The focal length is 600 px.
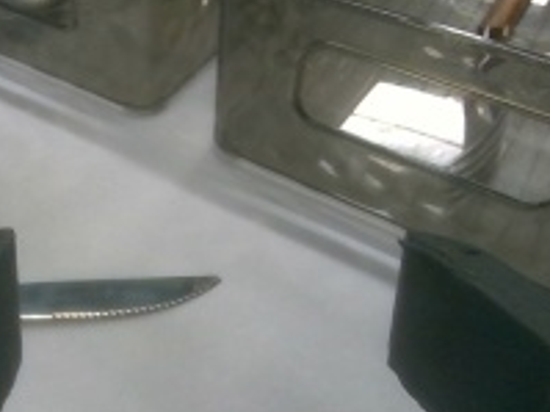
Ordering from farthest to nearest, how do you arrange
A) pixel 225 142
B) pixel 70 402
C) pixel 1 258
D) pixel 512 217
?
pixel 225 142 → pixel 512 217 → pixel 70 402 → pixel 1 258

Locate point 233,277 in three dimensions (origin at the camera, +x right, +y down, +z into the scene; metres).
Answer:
(-0.015, 0.024, 0.205)

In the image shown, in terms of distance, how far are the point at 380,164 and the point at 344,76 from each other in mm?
43

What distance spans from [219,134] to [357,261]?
7.2cm

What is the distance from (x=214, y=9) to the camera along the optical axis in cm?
26.5

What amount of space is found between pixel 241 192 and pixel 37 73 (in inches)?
4.73

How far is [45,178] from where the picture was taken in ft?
0.741

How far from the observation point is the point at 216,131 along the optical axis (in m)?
0.238

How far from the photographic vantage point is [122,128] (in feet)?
0.819

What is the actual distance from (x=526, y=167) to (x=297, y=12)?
0.371ft

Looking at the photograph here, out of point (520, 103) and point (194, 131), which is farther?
point (194, 131)

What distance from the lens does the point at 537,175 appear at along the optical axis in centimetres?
24.6

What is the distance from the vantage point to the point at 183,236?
0.214 m

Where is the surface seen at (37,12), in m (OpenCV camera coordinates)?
(-0.100, -0.082, 0.242)

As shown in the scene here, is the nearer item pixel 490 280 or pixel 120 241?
pixel 490 280

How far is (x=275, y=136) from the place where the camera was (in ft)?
0.739

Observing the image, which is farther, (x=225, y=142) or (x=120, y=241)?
(x=225, y=142)

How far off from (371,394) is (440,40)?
10.1 centimetres

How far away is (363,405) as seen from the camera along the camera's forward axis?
180 millimetres

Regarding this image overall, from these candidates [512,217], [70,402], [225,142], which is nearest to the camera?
[70,402]

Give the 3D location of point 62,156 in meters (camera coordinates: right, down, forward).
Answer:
(-0.086, -0.021, 0.235)

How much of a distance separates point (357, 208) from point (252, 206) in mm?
38

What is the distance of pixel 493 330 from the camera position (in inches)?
3.30
